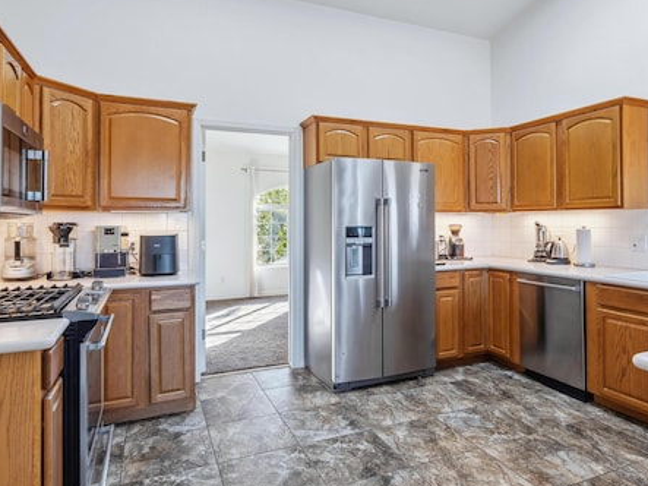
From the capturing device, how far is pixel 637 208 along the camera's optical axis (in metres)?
3.02

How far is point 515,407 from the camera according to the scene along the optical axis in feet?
9.56

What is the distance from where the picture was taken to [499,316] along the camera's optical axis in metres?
3.67

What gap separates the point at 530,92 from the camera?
13.2 feet

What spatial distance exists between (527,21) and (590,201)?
2.06m

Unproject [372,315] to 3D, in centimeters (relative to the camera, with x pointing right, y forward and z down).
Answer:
(38, 330, 55)

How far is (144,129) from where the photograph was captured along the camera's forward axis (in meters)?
3.08

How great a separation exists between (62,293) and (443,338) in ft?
9.12

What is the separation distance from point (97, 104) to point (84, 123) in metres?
0.17

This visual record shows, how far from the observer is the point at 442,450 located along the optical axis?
7.89 feet

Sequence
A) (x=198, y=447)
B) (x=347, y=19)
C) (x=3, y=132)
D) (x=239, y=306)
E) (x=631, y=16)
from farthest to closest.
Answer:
(x=239, y=306) → (x=347, y=19) → (x=631, y=16) → (x=198, y=447) → (x=3, y=132)

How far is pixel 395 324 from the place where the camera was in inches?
132

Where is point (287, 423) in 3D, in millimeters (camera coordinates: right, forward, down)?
(-222, 2782, 1130)

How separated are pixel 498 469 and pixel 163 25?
3797 mm

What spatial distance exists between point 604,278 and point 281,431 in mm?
2294

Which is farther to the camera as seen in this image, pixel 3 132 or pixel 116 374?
pixel 116 374

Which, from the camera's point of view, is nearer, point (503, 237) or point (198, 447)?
point (198, 447)

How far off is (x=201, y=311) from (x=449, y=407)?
2087mm

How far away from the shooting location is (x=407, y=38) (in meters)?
4.17

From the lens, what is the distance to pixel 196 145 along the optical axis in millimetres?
3512

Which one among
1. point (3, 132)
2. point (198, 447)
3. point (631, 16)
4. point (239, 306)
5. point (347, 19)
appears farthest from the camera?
point (239, 306)

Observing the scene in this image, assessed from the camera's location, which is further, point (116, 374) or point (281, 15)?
point (281, 15)

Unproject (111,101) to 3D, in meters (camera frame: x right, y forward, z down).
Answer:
(-1.46, 3.01, -0.98)
